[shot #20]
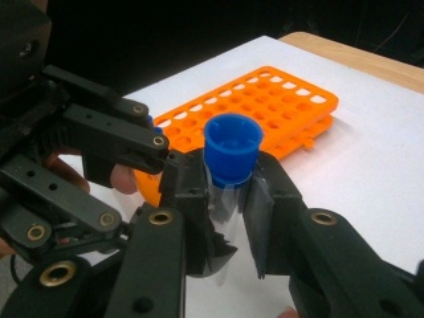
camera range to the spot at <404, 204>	28 cm
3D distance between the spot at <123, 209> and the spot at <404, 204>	28 cm
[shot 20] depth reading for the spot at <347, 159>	33 cm
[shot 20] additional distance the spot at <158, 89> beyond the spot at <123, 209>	18 cm
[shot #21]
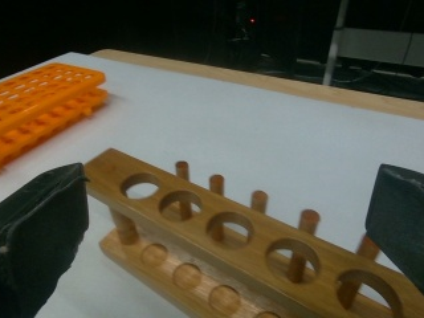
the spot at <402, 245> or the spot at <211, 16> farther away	The spot at <211, 16>
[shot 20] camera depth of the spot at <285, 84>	37 cm
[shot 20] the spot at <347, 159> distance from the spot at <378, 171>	3 cm
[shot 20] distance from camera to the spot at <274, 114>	32 cm
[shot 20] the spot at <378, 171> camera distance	31 cm
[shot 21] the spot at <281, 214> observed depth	26 cm
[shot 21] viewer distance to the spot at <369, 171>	30 cm
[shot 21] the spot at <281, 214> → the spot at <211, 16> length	146 cm
